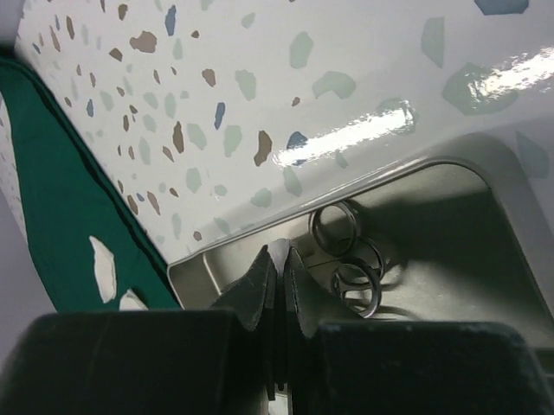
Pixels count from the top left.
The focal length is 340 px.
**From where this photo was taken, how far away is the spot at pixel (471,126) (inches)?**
Approx. 4.2 inches.

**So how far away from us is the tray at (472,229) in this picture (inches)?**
Approx. 4.4 inches.

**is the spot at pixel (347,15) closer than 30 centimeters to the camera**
Yep.

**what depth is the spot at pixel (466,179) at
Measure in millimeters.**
Approx. 110 millimeters.

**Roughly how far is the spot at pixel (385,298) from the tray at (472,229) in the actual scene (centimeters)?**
Approx. 4.7 centimeters.

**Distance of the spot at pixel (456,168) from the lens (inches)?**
Approx. 4.4 inches.

